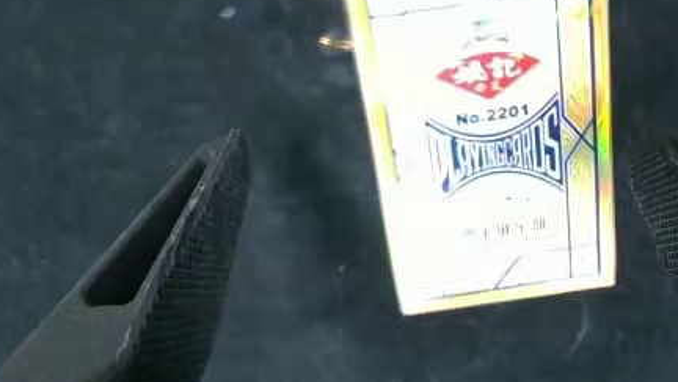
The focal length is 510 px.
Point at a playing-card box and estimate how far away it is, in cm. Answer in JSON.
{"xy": [487, 112], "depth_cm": 12.6}
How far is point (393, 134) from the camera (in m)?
0.127
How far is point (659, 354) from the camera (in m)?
0.173
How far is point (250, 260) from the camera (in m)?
0.157
